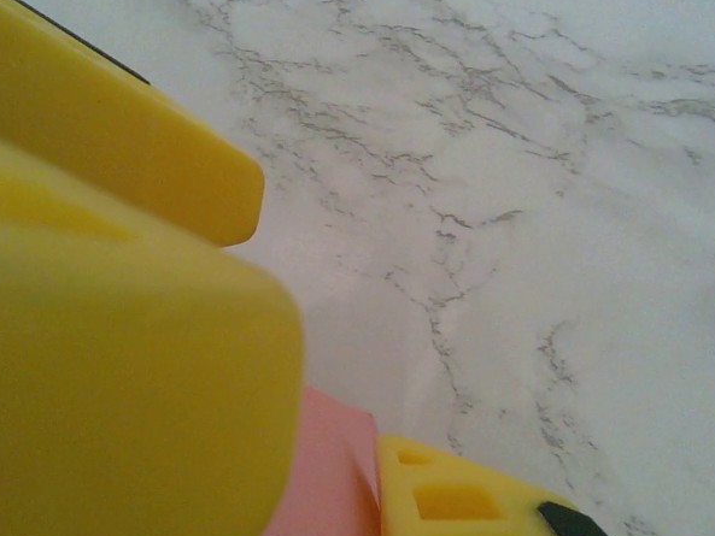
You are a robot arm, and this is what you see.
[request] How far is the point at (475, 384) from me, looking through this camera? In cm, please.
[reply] about 14.8 cm
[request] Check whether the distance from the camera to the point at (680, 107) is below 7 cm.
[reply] no
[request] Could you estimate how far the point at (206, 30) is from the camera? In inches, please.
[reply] about 9.2 in
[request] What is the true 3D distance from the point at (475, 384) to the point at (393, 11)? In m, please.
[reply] about 0.168 m
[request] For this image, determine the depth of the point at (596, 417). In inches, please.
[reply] about 5.5 in
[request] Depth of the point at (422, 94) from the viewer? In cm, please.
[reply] about 19.4 cm
